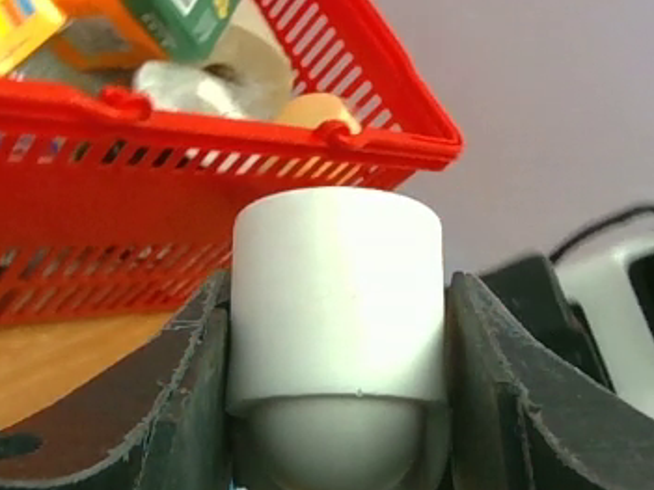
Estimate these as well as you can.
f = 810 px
the point at column 397, row 487 distance to camera (centimeters): 12.4
nearer the camera, the point at column 558, row 464 or the point at column 563, row 105: point at column 558, row 464
farther one between the point at column 405, row 375 and the point at column 543, row 68: point at column 543, row 68
sensor-to-point at column 53, row 379 distance (centimeters): 55.2
the point at column 347, row 420 depth (from camera) (centimeters): 11.7
Distance (the point at column 347, row 420, the point at column 543, row 68) (centimeters): 76.7
